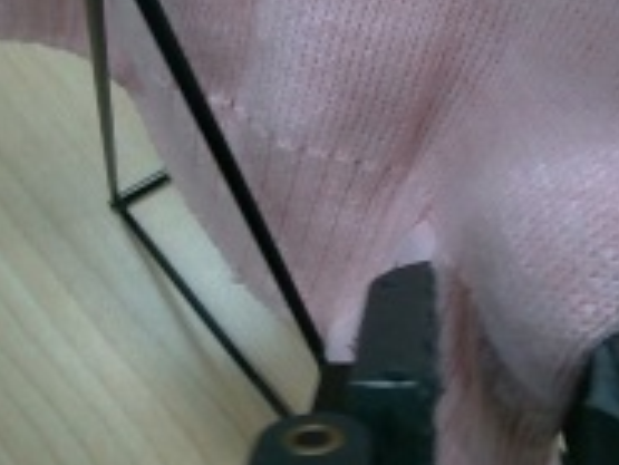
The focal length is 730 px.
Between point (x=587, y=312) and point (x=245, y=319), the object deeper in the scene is point (x=245, y=319).
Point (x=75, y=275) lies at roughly 28.6 cm from the camera.
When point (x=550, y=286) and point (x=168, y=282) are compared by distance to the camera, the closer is point (x=550, y=286).
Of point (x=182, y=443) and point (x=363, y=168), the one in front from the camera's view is point (x=363, y=168).
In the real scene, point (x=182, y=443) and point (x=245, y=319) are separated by 4.9 cm, point to point.
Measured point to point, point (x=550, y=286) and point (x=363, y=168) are 7.0 cm apart.
